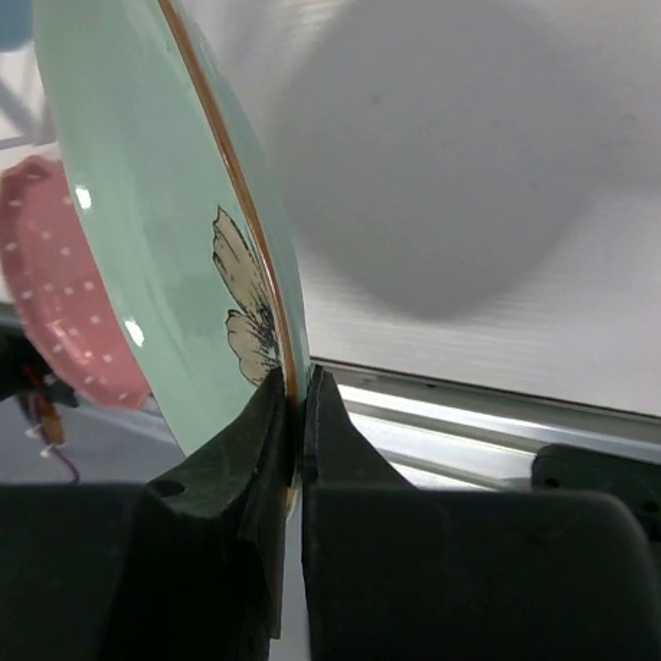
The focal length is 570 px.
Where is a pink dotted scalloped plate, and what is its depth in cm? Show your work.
Position in the image: (52, 275)
Edges: (11, 167), (105, 404)
Span in the image = sqrt((105 - 11)^2 + (404 - 167)^2) = 255 px
Physical span: about 19.2 cm
Depth = focal length * physical span / span in the image = 570 * 19.2 / 255 = 42.9 cm
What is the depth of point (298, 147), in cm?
27.9
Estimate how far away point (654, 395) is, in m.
0.231
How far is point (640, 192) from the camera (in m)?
0.204
